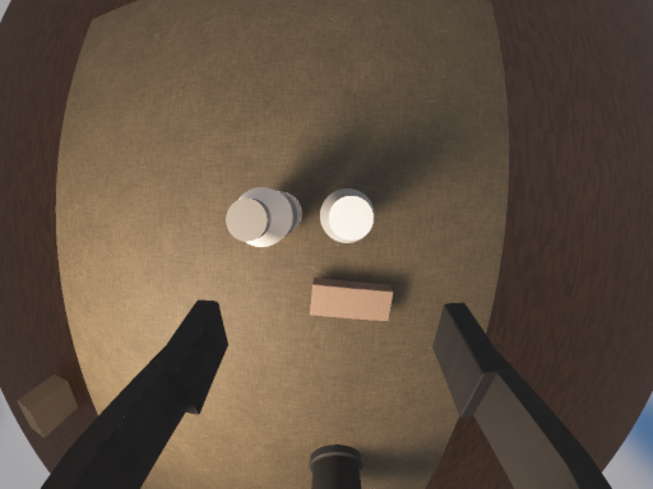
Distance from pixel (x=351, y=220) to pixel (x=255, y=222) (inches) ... 2.6 inches
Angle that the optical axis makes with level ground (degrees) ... 82 deg
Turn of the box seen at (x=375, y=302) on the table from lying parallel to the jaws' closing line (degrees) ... 5 deg
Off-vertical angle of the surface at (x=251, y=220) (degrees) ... 90 deg
